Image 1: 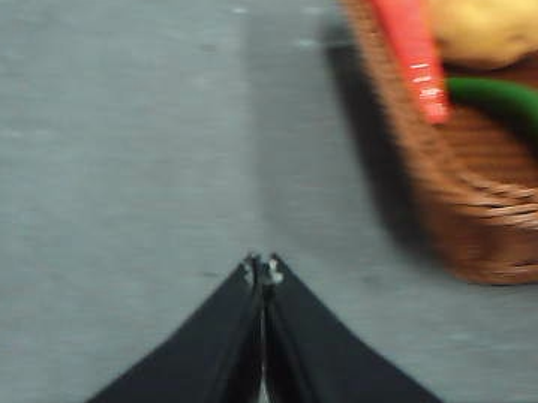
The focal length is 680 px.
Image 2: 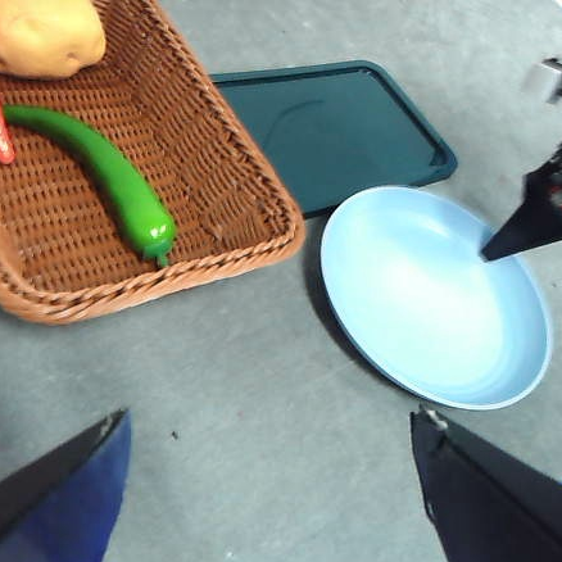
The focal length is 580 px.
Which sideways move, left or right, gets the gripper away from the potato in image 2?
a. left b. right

b

